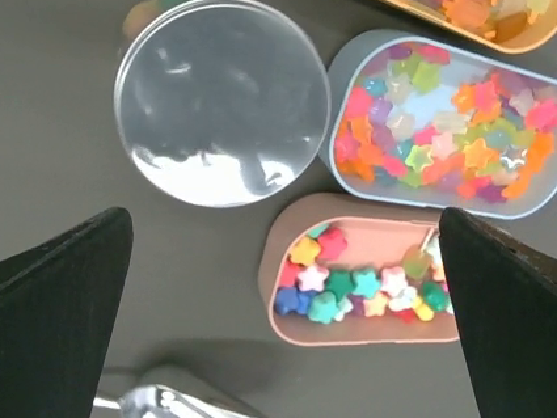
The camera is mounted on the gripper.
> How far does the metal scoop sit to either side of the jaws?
2.9 inches to the left
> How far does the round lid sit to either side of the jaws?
1.0 inches to the left
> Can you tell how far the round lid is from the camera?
7.8 inches
